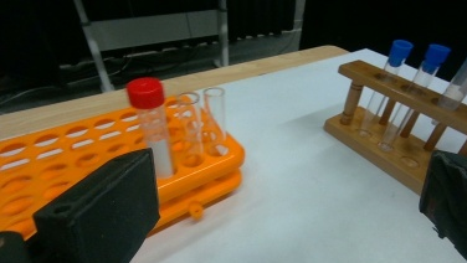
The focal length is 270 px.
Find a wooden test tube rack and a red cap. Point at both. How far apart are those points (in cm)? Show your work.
Wooden test tube rack: pixel (403, 163), depth ≈ 27.8 cm
Red cap: pixel (145, 87), depth ≈ 15.7 cm
Offset in the image plane ≈ 21.9 cm
Depth offset = 27.8 - 15.7 = 12.1 cm
Straight-line distance = √(offset in the image plane² + depth offset²) = √(21.9² + 12.1²) = 25.0 cm
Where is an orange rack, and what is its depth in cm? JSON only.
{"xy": [50, 158], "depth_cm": 20.9}
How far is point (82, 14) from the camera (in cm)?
128.5
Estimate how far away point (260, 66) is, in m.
0.53
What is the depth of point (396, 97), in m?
0.25
